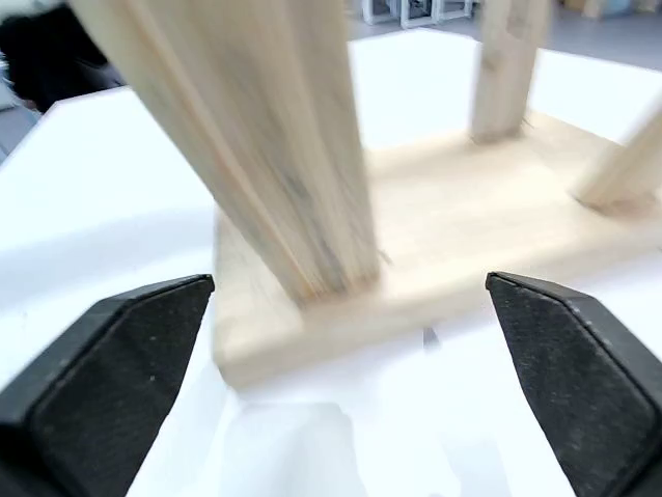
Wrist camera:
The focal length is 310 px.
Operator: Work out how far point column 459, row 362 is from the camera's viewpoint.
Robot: Close to 12.6 centimetres.
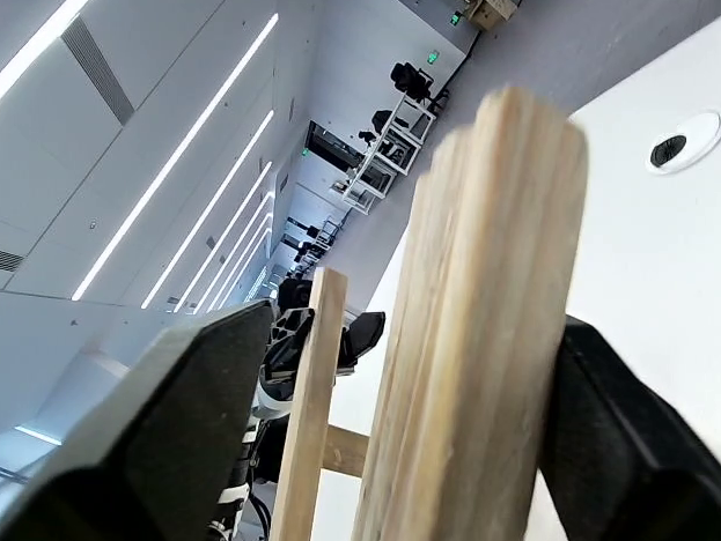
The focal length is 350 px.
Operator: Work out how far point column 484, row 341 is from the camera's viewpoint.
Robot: Close to 6.1 centimetres.
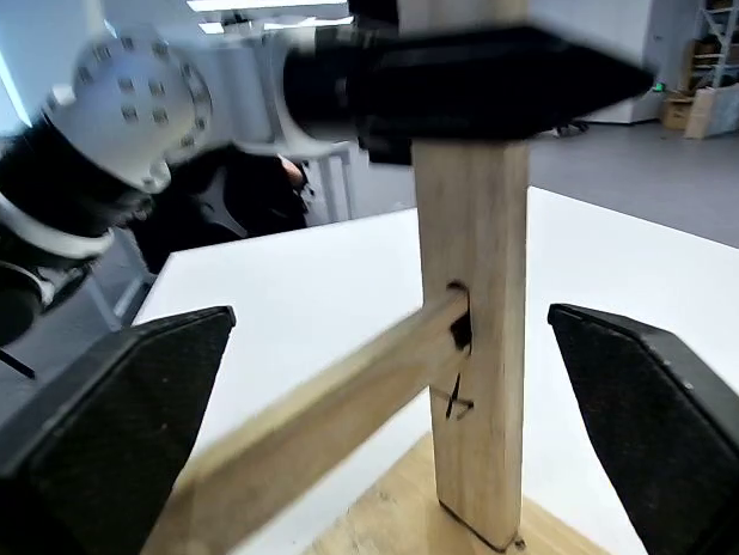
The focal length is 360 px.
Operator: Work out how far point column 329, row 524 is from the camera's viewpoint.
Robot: Close to 20.0 centimetres.
